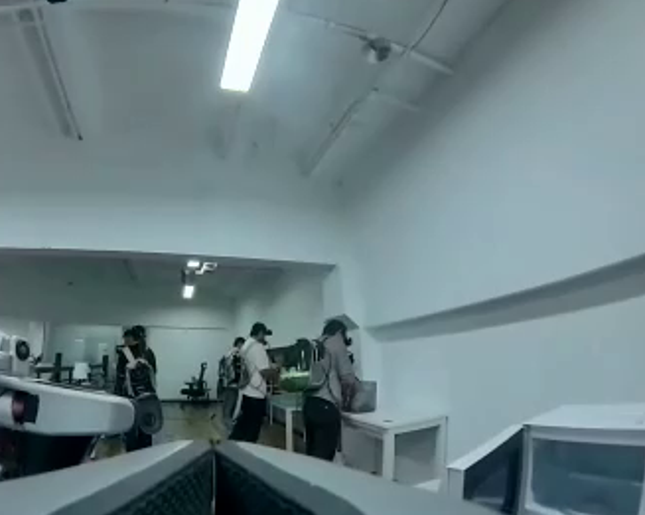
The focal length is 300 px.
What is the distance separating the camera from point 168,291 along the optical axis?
4.52 m

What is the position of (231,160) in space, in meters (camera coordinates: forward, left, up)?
(2.990, 0.896, 1.034)

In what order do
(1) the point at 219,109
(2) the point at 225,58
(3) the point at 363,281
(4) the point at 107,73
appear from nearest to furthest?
1. (2) the point at 225,58
2. (4) the point at 107,73
3. (1) the point at 219,109
4. (3) the point at 363,281

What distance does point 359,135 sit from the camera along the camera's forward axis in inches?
114.17

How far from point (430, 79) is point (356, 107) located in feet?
2.06

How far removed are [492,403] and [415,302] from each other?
3.034 feet

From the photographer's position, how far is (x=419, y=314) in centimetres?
239.6

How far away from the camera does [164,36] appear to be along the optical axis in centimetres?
174.1

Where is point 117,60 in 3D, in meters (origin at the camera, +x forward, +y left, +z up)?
(1.775, 1.444, 1.632)

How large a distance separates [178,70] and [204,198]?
3.856 ft

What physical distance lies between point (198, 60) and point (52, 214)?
187.0 centimetres

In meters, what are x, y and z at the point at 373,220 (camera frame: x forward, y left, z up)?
(2.987, -0.493, 0.358)

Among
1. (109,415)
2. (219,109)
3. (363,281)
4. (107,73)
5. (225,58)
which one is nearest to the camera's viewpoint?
(109,415)

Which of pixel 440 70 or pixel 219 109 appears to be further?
pixel 219 109

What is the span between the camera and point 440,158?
2300 mm

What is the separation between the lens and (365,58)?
1.82m

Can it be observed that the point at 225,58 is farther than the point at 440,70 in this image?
No

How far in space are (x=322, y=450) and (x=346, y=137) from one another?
2.75m

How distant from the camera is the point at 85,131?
2.29 m

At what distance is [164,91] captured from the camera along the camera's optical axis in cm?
220.8

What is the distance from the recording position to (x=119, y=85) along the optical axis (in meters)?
1.99

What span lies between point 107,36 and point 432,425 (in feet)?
12.13
